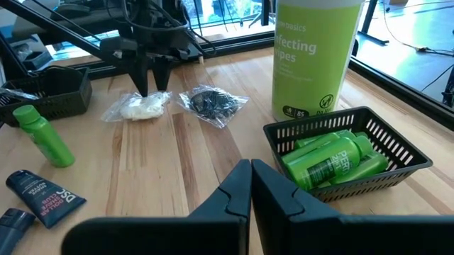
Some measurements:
Operator: The little green bottle at column 35, row 125 — real length?
[A] 14 mm
[B] 52 mm
[C] 99 mm
[D] 27 mm
Robot: C
Operator: How wide is the little green bottle at column 35, row 125 from the gripper's point of view?
[A] 57 mm
[B] 27 mm
Robot: B
Operator: How far away from the viewer does the black basket at column 358, row 120 sit?
[A] 324 mm
[B] 90 mm
[C] 171 mm
Robot: A
Operator: Depth of the little green bottle at column 35, row 125 from the viewer?
[A] 293 mm
[B] 575 mm
[C] 76 mm
[D] 149 mm
Robot: A
